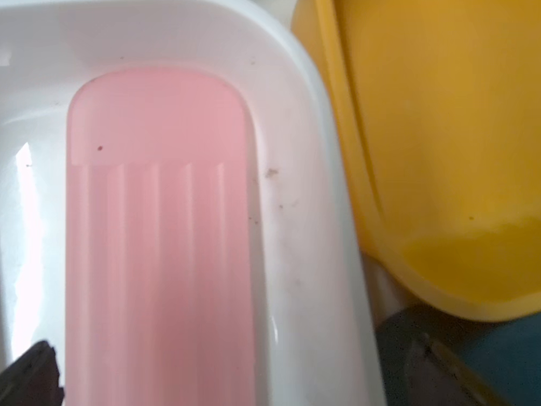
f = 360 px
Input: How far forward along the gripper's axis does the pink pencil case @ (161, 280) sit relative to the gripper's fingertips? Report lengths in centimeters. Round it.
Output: Approx. 5 centimeters.
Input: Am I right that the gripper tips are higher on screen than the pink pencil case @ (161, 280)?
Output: No.
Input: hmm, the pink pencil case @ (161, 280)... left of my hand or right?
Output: Left.
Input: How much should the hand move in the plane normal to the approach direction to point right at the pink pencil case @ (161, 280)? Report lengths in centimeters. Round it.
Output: Left 3 centimeters and down 2 centimeters.
